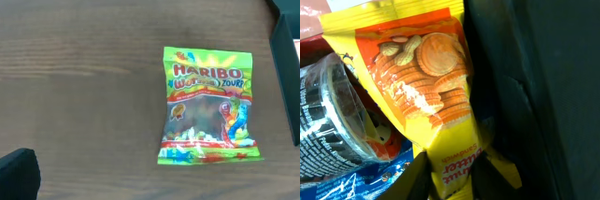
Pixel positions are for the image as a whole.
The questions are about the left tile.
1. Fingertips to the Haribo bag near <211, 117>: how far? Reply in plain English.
I'd put it at 33.8 cm.
